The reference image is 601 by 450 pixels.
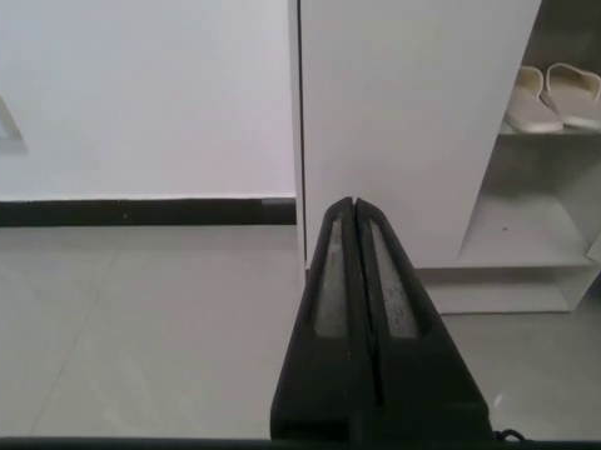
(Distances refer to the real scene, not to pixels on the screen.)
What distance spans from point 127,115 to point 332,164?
1.219 feet

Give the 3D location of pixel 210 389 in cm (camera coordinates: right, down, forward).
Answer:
(-11.9, 21.7, 53.5)

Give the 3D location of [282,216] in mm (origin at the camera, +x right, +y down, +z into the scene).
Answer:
(-34, -14, 731)

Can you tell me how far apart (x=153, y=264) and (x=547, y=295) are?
2.084 feet

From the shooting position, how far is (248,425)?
1.642ft

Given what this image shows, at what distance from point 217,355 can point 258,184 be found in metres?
0.287

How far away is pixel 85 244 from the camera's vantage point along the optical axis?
71.6cm

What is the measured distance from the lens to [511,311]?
0.609 m

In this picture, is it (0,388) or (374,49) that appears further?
(0,388)

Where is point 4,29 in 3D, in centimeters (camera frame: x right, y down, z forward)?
(-39.1, -25.9, 55.0)

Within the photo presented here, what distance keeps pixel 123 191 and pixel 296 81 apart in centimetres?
46.2

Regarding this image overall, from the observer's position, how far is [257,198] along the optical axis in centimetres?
71.1

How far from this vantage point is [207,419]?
1.666 feet

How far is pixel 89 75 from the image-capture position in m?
0.586

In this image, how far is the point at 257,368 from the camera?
1.818ft

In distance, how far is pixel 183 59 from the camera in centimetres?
57.0

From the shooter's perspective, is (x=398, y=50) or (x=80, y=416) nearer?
(x=398, y=50)

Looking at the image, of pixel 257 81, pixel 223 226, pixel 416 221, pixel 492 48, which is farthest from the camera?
pixel 223 226

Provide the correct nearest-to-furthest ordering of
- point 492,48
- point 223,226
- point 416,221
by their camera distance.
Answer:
point 492,48 < point 416,221 < point 223,226

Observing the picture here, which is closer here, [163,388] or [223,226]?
[163,388]

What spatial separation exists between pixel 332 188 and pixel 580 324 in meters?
0.465

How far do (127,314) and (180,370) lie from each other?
133 millimetres

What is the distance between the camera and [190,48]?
561 mm
